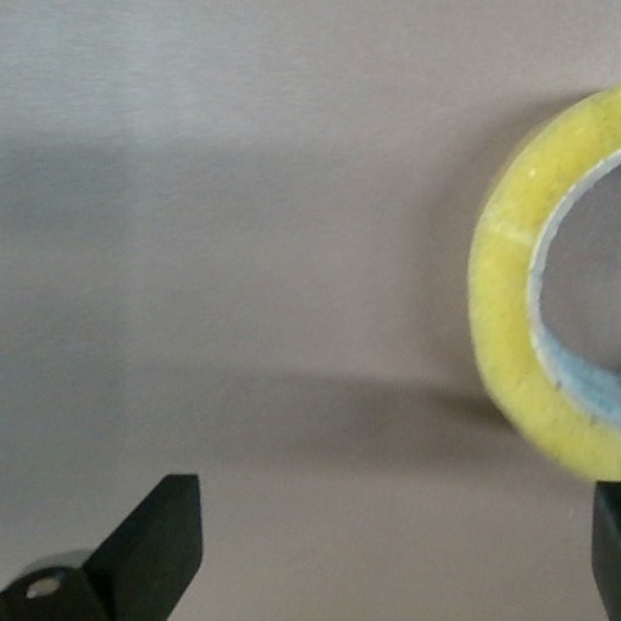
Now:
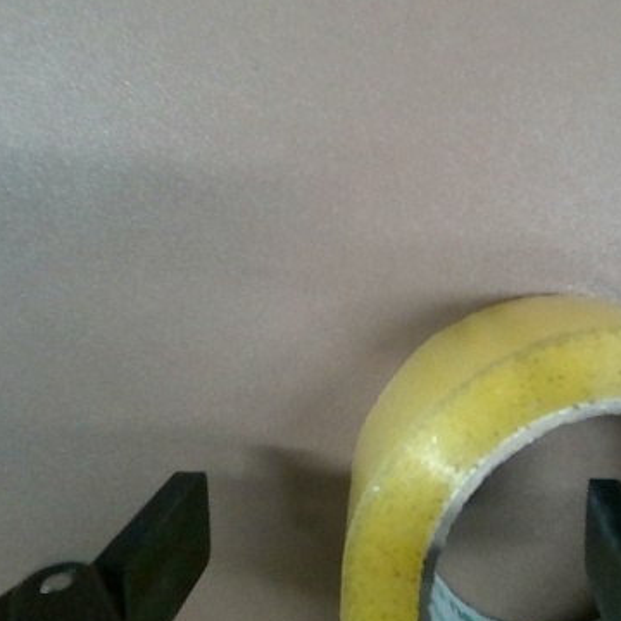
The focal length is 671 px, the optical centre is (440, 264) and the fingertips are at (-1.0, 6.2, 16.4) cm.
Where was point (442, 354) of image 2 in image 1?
[538, 126]
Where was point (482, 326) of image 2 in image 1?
[568, 106]
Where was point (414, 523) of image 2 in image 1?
[520, 241]
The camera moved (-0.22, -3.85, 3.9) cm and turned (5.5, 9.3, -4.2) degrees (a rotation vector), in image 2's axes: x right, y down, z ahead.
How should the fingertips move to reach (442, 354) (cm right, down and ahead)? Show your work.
Match in image 1: (538, 126)
Lens distortion: small
Corrected for the turn = (538, 126) rotated by (-5.5, -9.3, 4.2) degrees = (435, 197)
Shift in y = 197 − 354 = -157 px
Pixels from centre = 197 − 264 = -67 px
Depth = (focal length × move down − pixels from centre × move ahead) / shift = (671 × (-3.85) − (-67) × 3.9) / (-157) = (-2583.35 − (-261.3)) / (-157) = -2322.05 / (-157) = 14.8 cm
Right of the camera = (x − centre x) × depth / focal length = (442 − 440) × 14.8 / 671 = 0.0 cm
Down from the camera = (y − centre y) × depth / focal length = (354 − 264) × 14.8 / 671 = 2.0 cm
Offset = (right, down, depth) − fingertips = (0.0, 2.0, 14.8) − (-1.0, 6.2, 16.4) = (1.0, -4.2, -1.6) cm
Between the fingers? no
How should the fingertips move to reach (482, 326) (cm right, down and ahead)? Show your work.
Match in image 1: (568, 106)
Lens distortion: small
Corrected for the turn = (568, 106) rotated by (-5.5, -9.3, 4.2) degrees = (465, 180)
Shift in y = 180 − 326 = -146 px
Pixels from centre = 180 − 264 = -84 px
Depth = (focal length × move down − pixels from centre × move ahead) / shift = (671 × (-3.85) − (-84) × 3.9) / (-146) = (-2583.35 − (-327.6)) / (-146) = -2255.75 / (-146) = 15.5 cm
Right of the camera = (x − centre x) × depth / focal length = (482 − 440) × 15.5 / 671 = 1.0 cm
Down from the camera = (y − centre y) × depth / focal length = (326 − 264) × 15.5 / 671 = 1.4 cm
Offset = (right, down, depth) − fingertips = (1.0, 1.4, 15.5) − (-1.0, 6.2, 16.4) = (2.0, -4.8, -0.9) cm
Between the fingers? no
